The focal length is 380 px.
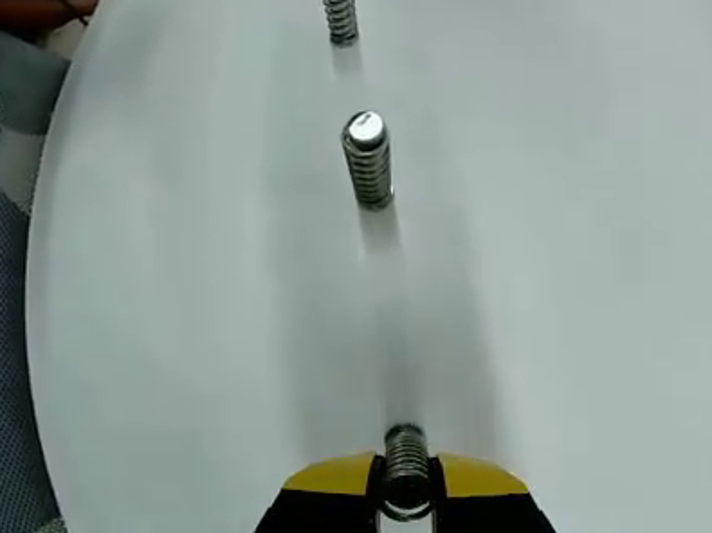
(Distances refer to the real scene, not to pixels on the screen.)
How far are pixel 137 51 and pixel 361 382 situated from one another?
0.273 m

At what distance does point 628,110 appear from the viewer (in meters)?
0.170

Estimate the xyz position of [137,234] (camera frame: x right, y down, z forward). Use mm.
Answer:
(-117, -18, 180)

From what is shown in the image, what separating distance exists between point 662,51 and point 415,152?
0.221 m

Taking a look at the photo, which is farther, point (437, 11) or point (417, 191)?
point (437, 11)

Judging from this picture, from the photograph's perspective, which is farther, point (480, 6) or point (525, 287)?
point (480, 6)

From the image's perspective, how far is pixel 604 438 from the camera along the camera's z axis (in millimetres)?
136

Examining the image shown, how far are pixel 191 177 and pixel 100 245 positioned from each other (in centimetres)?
6.8

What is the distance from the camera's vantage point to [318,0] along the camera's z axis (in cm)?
20.4

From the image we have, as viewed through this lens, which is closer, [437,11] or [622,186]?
[622,186]

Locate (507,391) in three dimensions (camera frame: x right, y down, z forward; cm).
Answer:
(6.4, 5.3, 14.6)

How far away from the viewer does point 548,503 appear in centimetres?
13.2

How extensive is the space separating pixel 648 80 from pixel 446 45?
0.139 m

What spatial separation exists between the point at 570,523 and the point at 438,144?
19.4 centimetres

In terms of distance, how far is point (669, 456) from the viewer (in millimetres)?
128

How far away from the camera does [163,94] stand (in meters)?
0.199

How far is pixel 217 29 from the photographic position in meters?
0.208

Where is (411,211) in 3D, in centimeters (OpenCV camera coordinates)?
(2.4, -2.5, 16.7)

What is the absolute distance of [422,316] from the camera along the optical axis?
157 millimetres

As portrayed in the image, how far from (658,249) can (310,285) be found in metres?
0.176

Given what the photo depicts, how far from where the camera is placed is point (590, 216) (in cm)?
15.9
